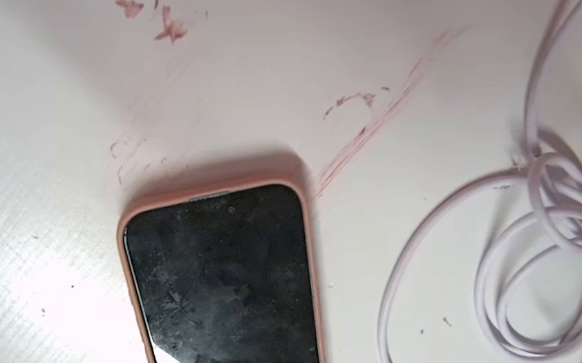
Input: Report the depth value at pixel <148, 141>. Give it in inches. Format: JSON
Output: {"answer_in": 6.8}
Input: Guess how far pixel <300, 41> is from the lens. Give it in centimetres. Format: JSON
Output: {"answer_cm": 18.1}
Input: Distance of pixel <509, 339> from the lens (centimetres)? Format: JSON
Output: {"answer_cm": 23.7}
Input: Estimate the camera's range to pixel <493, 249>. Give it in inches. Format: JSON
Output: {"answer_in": 8.7}
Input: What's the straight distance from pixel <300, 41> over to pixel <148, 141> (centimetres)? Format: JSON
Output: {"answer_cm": 6.6}
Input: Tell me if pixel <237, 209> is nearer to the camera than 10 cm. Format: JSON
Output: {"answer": false}
